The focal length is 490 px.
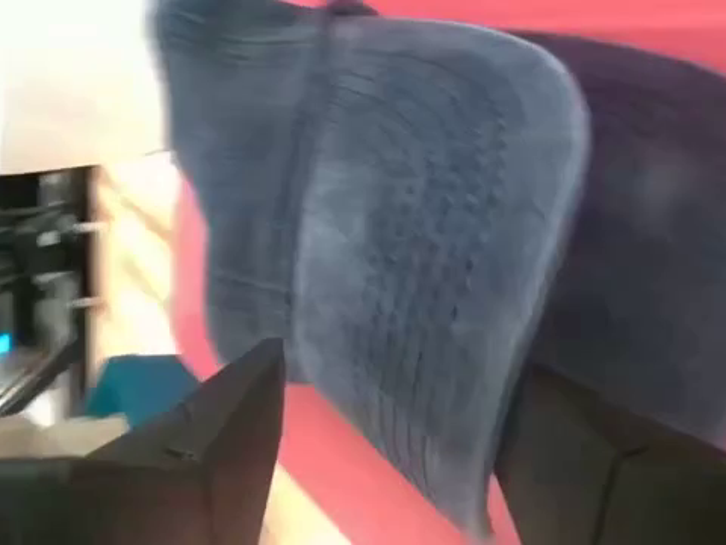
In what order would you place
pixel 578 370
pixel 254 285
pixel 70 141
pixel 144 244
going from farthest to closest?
pixel 144 244 → pixel 70 141 → pixel 254 285 → pixel 578 370

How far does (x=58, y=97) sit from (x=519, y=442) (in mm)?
328

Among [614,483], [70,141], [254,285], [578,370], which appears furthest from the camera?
[70,141]

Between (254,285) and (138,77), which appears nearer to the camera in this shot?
(254,285)

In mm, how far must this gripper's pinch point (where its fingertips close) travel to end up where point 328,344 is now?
24

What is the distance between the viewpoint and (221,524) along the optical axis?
62 mm

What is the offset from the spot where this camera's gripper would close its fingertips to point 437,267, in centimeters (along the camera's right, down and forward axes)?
(1.2, -2.1, 0.0)

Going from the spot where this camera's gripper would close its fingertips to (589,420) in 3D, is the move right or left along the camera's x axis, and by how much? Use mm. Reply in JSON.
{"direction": "right", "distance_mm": 27}

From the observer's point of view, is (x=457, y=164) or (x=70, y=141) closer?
(x=457, y=164)

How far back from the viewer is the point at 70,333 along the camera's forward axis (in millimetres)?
685

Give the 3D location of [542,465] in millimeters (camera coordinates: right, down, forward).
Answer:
(28, 30, 78)

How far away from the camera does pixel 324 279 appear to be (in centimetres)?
13.1

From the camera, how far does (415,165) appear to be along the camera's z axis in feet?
0.378

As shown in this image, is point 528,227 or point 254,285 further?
point 254,285

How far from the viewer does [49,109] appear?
0.291 meters

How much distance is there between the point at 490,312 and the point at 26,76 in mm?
308

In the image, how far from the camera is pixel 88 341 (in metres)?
0.698

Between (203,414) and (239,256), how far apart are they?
0.318 feet

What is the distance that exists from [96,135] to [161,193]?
12.6cm

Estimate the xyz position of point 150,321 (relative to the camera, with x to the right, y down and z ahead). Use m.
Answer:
(-0.223, 0.051, 0.500)

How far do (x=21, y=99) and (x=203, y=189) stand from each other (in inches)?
7.88

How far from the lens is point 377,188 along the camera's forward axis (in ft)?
0.399

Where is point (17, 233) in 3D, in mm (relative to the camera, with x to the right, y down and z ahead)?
(-437, -49, 591)

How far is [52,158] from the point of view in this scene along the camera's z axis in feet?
1.069

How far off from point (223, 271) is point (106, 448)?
0.108 metres

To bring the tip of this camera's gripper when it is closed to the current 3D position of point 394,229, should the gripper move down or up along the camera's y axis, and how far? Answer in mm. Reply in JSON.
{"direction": "up", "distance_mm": 30}

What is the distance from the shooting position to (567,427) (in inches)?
2.82
